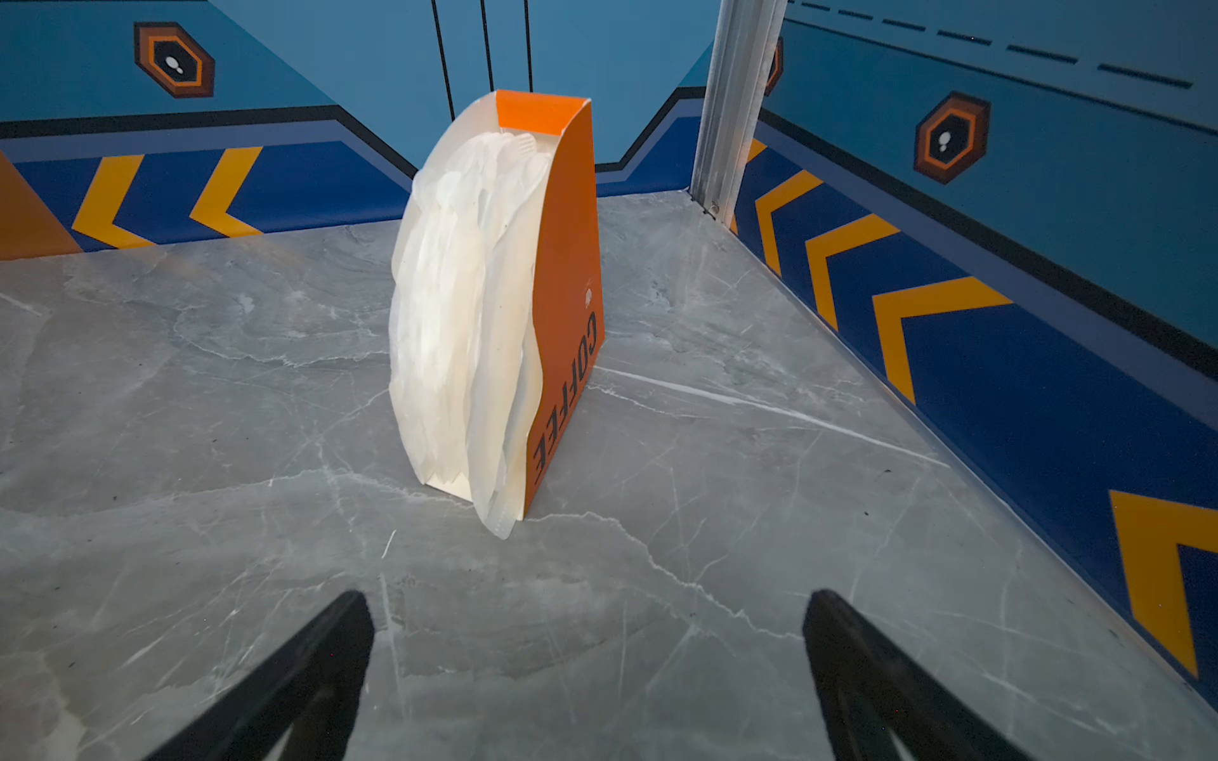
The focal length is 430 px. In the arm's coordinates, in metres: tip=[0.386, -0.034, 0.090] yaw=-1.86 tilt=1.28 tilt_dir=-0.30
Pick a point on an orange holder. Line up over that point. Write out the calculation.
Orange holder: at (566, 297)
Spot straight below the gripper: (585, 700)
Offset right in the image ~ -0.009 m
Offset up in the image ~ 0.130 m
Image right, in the arm's axes = (cos(yaw), sin(yaw)) = (cos(-1.86), sin(-1.86)) = (-0.285, -0.958)
Image up, in the arm's axes = (-sin(yaw), cos(yaw)) = (0.958, -0.285)
Move = offset right * image right + offset up * image up = -0.009 * (-0.285, -0.958) + 0.130 * (0.958, -0.285) = (0.127, -0.028) m
Target = tip + move = (0.386, -0.034) + (0.127, -0.028) = (0.513, -0.062) m
Length of the move = sqrt(0.127**2 + (-0.028)**2) = 0.130 m
Lined up to begin with (within 0.02 m)? 0.130 >= 0.02, so no
